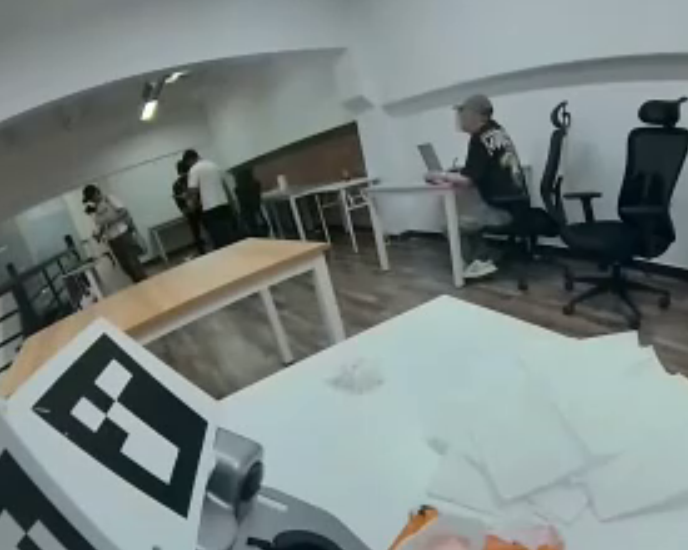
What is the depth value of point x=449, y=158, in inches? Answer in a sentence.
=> From the viewpoint of this photo, point x=449, y=158 is 125.6 in away.
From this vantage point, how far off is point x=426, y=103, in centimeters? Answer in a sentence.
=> The depth of point x=426, y=103 is 317.6 cm.
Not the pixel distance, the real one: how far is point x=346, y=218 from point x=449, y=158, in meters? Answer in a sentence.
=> Measured point to point, point x=346, y=218 and point x=449, y=158 are 1.272 m apart.
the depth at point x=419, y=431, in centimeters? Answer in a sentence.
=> The depth of point x=419, y=431 is 34.6 cm.
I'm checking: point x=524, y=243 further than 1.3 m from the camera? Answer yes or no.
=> Yes
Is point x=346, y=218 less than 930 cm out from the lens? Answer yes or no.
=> Yes
